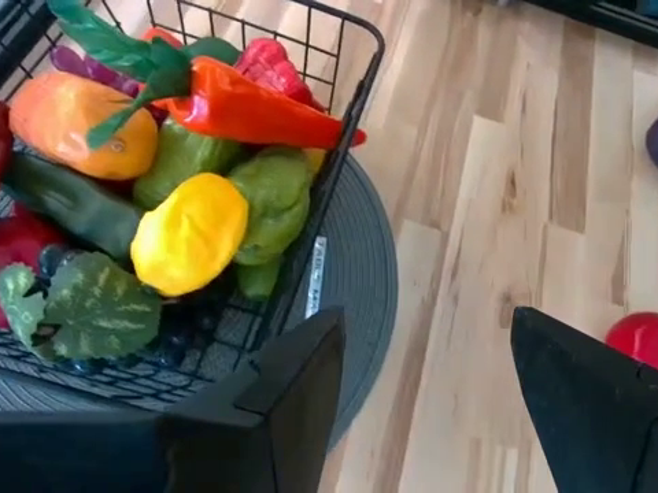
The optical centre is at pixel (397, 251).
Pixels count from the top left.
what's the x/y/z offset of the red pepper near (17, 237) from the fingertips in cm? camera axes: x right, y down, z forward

(-22.2, -2.6, 13.5)

